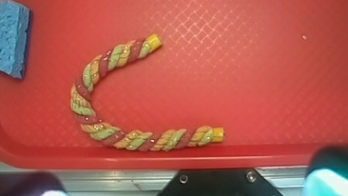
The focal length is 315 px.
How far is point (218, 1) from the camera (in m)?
0.302
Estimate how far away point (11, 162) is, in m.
0.270
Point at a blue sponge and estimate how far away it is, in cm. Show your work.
Location: (9, 37)
Endpoints: (5, 73), (13, 1)
Size in the image = √((13 - 5)² + (73 - 1)²) = 72 px
Physical size ≈ 6.7 cm
Depth = focal length × physical size / size in the image = 315 × 6.7 / 72 = 29.3 cm
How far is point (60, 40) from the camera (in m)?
0.298
